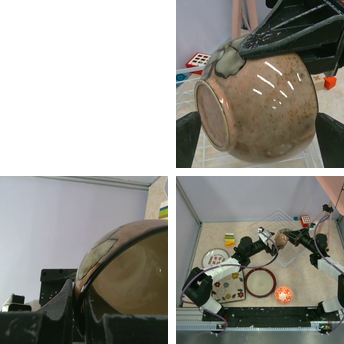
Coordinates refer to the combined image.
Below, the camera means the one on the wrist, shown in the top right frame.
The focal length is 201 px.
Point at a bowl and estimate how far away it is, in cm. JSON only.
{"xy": [265, 106], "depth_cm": 14.3}
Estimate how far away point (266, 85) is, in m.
0.14
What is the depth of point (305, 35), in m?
0.15
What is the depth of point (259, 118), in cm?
14.4
